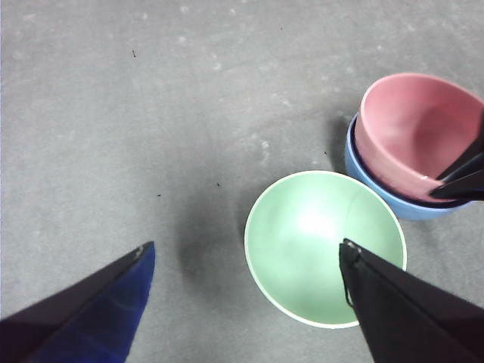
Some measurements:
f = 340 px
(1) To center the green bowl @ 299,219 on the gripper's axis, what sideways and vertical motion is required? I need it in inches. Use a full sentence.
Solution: The alignment correction needed for the green bowl @ 299,219 in gripper coordinates is 2 in to the right and 4 in down.
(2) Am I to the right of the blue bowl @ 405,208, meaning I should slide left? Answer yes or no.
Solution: No
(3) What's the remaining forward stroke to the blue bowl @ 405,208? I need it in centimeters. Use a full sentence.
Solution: Measured along the approach axis, the fingertips are short of the blue bowl @ 405,208 by 19 cm.
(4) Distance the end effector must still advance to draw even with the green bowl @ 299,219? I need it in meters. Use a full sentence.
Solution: The green bowl @ 299,219 lies ahead of the gripper tips, along the gripper axis, by 0.23 m.
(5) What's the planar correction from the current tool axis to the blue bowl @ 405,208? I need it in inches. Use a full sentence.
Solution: The alignment correction needed for the blue bowl @ 405,208 in the gripper frame is 6 in to the right and 3 in down.
